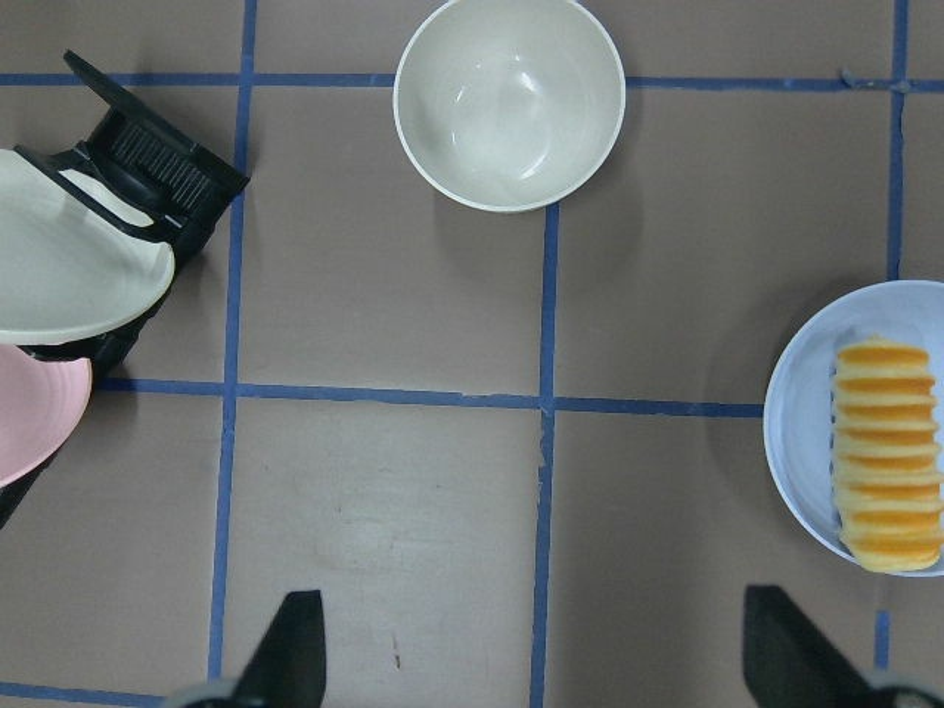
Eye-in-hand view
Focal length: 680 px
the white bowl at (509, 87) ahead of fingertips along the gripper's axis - 37 cm
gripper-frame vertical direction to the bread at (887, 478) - down
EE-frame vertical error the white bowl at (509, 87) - 21 cm up
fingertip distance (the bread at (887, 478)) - 37 cm
